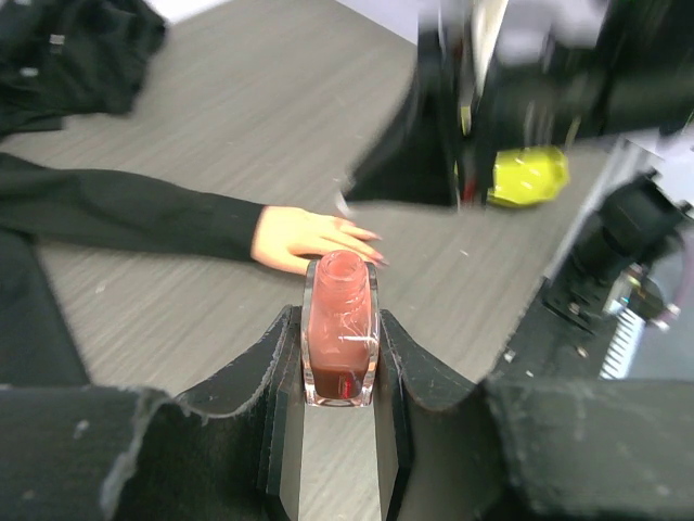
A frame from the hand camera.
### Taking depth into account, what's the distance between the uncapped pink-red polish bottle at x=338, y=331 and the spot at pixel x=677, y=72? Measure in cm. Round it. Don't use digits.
twenty centimetres

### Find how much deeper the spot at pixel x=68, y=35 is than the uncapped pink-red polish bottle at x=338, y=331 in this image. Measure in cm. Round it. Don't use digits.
forty-two centimetres

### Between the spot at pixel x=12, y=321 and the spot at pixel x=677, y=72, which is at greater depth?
the spot at pixel x=12, y=321

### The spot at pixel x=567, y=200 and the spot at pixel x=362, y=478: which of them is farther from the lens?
the spot at pixel x=567, y=200

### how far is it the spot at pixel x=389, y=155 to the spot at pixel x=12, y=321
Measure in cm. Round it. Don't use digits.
thirty-nine centimetres

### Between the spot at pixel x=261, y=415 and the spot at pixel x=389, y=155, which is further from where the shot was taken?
the spot at pixel x=389, y=155

